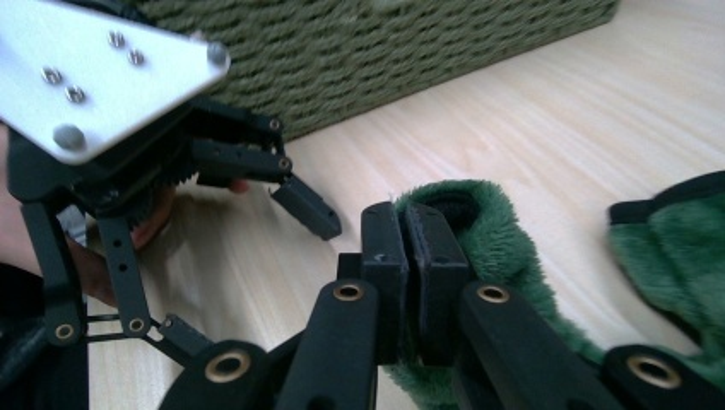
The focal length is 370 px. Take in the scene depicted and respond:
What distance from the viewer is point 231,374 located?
0.170 feet

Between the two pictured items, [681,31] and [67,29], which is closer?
[67,29]

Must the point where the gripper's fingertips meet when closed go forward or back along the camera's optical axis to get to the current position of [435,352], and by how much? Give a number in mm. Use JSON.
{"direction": "back", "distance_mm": 37}

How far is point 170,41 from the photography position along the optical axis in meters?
0.121

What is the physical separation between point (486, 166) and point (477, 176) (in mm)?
11

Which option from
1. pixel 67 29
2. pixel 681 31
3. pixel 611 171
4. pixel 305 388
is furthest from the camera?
pixel 681 31

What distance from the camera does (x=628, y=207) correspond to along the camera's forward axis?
175 millimetres

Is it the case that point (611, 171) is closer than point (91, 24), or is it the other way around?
point (91, 24)

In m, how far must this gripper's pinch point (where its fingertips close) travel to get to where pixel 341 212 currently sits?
0.119

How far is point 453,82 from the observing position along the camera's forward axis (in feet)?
0.984

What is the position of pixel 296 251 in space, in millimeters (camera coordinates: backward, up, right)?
(-216, -27, -38)

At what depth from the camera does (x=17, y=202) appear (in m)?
0.141

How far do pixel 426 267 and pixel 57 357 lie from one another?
0.306 metres

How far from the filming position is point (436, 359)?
0.076 meters

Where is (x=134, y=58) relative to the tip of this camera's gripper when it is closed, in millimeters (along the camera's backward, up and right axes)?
(-4, 53, -81)

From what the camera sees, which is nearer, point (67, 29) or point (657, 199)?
point (67, 29)

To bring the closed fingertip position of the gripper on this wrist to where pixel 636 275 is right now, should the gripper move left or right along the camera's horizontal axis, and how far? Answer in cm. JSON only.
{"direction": "right", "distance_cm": 11.4}

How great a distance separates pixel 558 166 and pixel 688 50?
0.176m

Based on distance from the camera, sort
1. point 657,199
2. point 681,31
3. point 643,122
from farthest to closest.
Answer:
1. point 681,31
2. point 643,122
3. point 657,199

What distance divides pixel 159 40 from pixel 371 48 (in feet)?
0.529

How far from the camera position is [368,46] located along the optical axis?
0.253m

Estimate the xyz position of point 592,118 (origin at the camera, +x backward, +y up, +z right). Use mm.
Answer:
(-254, 59, 159)

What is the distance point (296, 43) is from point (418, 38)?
89 millimetres

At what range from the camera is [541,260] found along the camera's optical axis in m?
0.192

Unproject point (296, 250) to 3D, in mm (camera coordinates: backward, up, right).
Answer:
(-217, -27, -38)

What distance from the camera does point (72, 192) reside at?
0.474ft

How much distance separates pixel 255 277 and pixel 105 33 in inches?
5.30
